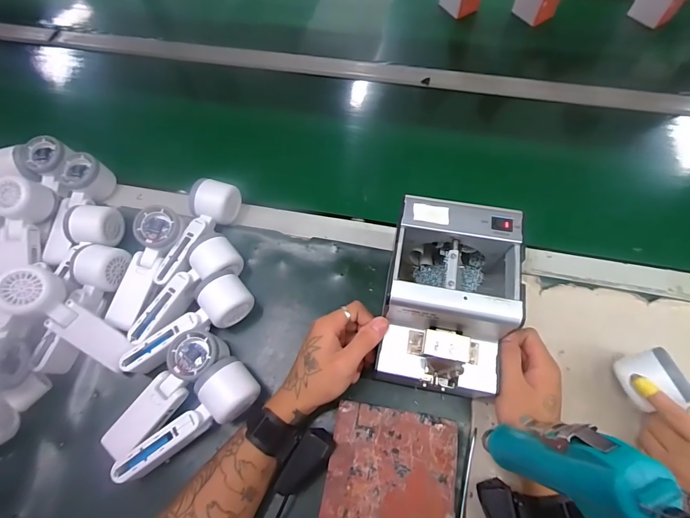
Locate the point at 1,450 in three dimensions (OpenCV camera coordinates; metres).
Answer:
(-0.388, 0.217, 0.419)

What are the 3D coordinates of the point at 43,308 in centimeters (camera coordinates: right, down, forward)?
(-33.8, 5.5, 41.4)

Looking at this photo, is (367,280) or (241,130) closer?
(367,280)

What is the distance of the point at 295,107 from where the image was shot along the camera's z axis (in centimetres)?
115.4

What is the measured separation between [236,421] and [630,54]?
1058 millimetres

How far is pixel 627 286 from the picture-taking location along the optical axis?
485 millimetres

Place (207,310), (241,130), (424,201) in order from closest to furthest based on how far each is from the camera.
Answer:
(424,201) → (207,310) → (241,130)

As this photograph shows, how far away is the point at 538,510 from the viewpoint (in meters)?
0.35

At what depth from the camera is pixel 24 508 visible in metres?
0.41

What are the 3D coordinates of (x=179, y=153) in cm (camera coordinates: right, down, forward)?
(-45.6, -29.1, 101.9)

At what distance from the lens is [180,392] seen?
1.400ft

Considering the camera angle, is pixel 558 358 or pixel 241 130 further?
pixel 241 130

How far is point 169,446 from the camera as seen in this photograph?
0.40 metres

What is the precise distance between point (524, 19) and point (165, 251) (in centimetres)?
78.7

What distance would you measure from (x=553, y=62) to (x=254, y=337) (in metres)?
0.92

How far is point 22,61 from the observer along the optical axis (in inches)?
41.94

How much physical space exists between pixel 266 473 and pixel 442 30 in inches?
33.93

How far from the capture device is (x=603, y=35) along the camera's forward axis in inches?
30.69

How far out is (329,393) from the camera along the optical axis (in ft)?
1.25

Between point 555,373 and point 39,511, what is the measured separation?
56.0cm

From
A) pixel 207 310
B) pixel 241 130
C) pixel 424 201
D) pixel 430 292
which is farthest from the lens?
pixel 241 130

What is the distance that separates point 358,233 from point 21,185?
44.5 centimetres

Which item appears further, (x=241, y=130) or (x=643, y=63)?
(x=241, y=130)
